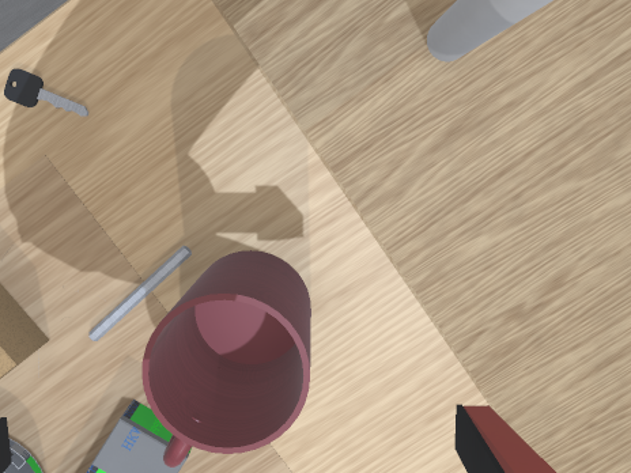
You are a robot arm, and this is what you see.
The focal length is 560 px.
How far are the tips of the gripper jaws from the key (centimetres)?

Roughly 27.8 cm.

How far is the mug in front of your fingers, counting only the direction they point (centimetres)?

Roughly 21.0 cm.

Can you tell how far the driver bit is from the camera (centimetres)?

Roughly 35.0 cm.

Should the jaws be shifted right to match up with the mug? Return a boolean.

False

